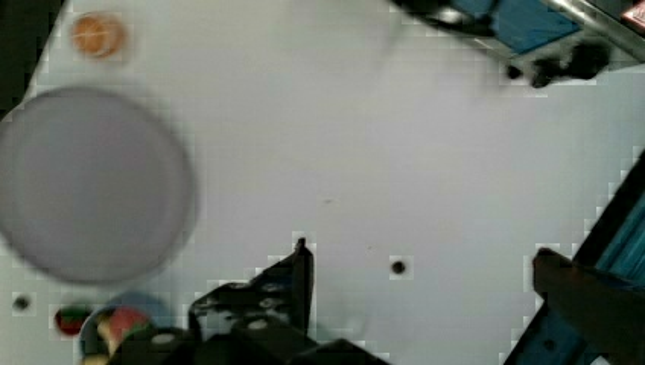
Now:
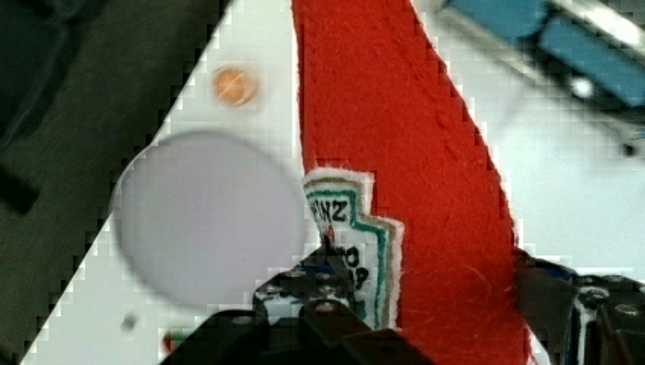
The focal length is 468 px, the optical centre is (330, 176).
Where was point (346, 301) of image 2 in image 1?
on the gripper
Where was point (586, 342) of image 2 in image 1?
on the gripper
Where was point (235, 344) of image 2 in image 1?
on the gripper
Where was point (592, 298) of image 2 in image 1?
on the gripper
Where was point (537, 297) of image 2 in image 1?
on the gripper
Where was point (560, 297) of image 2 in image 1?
on the gripper
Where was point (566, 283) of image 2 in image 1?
on the gripper
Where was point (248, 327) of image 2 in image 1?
on the gripper
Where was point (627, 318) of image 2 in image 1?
on the gripper
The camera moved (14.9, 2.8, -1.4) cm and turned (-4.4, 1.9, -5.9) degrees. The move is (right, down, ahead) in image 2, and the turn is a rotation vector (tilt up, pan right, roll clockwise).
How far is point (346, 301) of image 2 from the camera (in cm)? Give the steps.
Same point in image 1: it moves with the camera, so can't triangulate
Estimated depth ≈ 11.6 cm
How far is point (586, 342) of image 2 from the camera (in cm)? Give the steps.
Same point in image 1: it moves with the camera, so can't triangulate
Estimated depth ≈ 11.4 cm
